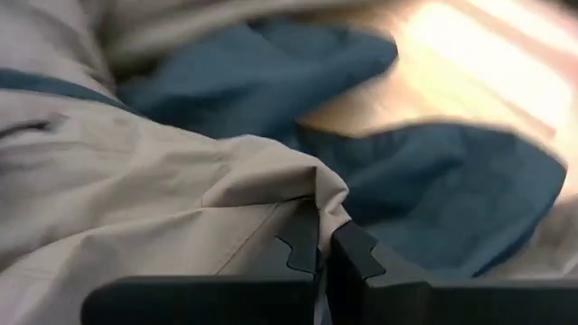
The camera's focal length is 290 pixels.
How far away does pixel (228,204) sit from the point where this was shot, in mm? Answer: 107 millimeters
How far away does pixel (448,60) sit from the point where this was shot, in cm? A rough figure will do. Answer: 31 centimeters
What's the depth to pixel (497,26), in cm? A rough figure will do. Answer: 32 centimeters
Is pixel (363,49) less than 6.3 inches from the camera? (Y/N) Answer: N
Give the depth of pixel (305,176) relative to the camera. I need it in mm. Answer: 97 millimeters
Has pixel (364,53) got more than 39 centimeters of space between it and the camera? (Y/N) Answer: N
